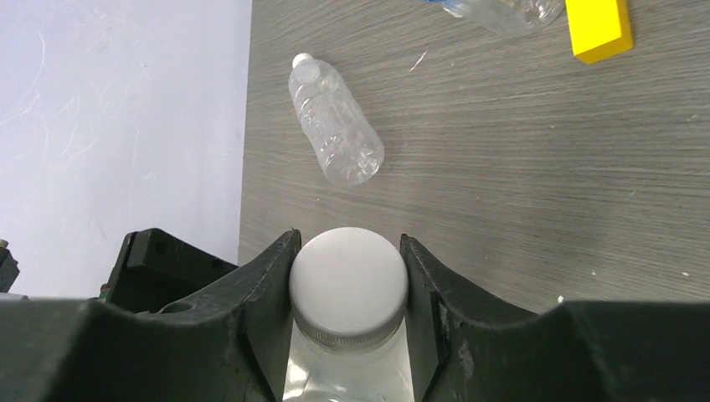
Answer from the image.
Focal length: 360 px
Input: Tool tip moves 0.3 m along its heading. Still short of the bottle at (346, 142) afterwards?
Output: Nope
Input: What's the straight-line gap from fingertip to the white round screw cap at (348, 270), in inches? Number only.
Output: 1.3
